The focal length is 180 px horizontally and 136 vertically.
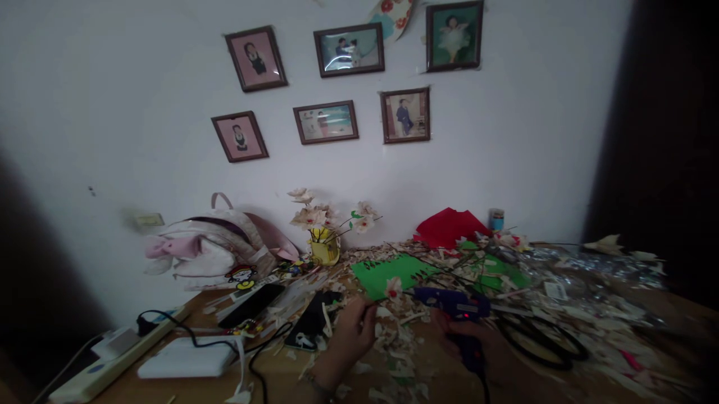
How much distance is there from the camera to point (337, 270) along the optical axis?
59.0 centimetres

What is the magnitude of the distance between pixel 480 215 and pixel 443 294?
556 millimetres

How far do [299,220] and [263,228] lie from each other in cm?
40.8

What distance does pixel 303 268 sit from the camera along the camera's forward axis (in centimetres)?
58.7

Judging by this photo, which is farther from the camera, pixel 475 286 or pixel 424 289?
pixel 475 286

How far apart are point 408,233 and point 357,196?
0.29 meters

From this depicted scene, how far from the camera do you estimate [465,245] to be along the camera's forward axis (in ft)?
2.02

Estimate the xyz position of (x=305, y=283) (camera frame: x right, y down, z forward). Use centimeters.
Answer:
(-16.3, 33.6, 53.0)

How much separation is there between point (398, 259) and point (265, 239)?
1.791 ft

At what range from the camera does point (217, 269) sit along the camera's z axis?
46.9cm

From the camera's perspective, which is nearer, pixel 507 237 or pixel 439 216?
pixel 507 237

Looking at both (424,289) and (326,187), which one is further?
(326,187)

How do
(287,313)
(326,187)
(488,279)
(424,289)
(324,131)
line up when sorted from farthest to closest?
(326,187), (324,131), (488,279), (287,313), (424,289)

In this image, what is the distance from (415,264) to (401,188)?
0.35m

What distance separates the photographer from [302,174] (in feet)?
2.17

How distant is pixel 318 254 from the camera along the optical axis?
2.010 ft

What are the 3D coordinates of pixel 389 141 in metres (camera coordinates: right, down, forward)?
(0.103, -0.268, 0.601)

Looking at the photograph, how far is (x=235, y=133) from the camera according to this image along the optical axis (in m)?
0.62

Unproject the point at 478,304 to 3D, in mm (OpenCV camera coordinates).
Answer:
(163, 191, 240)

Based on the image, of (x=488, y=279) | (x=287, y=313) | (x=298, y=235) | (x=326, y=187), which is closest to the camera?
(x=287, y=313)

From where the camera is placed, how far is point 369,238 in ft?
2.34

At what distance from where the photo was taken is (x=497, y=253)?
1.884 feet

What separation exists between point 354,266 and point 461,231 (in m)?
0.46
